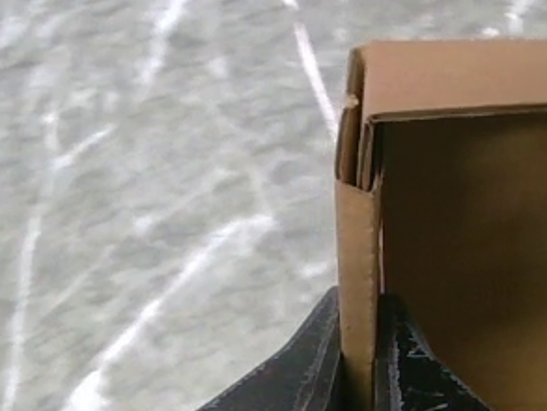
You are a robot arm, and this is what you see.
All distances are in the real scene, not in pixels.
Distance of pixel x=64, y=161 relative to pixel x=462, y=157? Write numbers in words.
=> twenty centimetres
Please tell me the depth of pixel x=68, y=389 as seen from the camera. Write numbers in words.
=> twenty-seven centimetres
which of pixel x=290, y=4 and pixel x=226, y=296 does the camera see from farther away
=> pixel x=290, y=4
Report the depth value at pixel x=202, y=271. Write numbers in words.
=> twenty-eight centimetres
